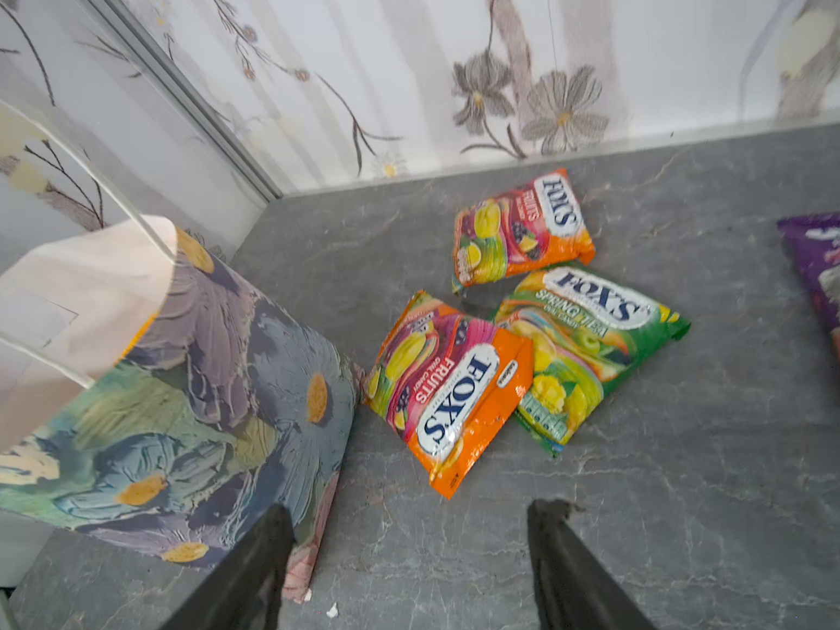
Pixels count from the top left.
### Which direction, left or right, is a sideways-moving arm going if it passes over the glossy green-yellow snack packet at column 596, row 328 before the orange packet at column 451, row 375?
left

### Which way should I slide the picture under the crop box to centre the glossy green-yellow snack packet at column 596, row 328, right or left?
left

